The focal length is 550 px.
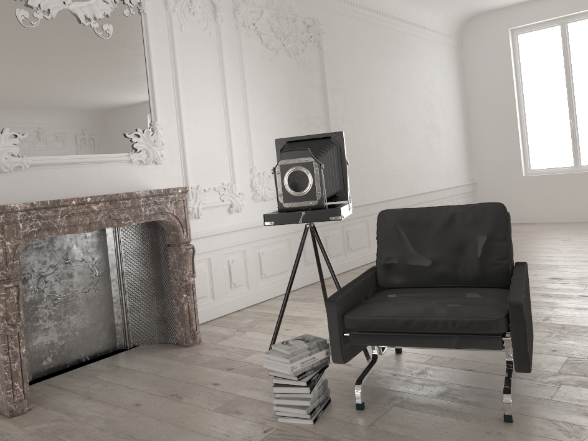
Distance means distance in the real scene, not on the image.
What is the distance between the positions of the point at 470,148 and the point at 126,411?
27.9ft

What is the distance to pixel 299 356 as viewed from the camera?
2845 millimetres

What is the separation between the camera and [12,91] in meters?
3.75

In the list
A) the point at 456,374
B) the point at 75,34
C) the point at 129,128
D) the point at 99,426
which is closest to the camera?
the point at 99,426

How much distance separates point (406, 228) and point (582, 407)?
1.33m

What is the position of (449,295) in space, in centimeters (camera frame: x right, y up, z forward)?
(84, -40, 301)

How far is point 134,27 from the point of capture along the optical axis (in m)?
4.52

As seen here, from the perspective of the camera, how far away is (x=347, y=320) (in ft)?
9.42

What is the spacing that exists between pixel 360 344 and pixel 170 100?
2.94m

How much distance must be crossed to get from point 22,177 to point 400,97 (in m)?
5.74

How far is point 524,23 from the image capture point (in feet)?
30.4

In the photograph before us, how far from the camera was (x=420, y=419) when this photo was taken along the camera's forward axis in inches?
109

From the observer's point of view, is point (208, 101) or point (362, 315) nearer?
point (362, 315)

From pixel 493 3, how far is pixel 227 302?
710 cm

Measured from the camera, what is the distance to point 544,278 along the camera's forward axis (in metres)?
5.42

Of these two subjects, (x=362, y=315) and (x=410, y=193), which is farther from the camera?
(x=410, y=193)

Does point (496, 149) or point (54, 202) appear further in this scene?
point (496, 149)

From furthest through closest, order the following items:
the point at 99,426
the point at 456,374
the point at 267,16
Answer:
the point at 267,16
the point at 456,374
the point at 99,426

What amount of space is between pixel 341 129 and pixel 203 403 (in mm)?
4388

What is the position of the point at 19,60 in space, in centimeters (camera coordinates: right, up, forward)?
(-192, 112, 379)

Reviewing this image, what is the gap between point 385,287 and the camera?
3484 millimetres

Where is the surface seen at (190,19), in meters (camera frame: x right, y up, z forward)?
(-0.96, 1.86, 4.98)

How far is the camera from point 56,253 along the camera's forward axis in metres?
4.11
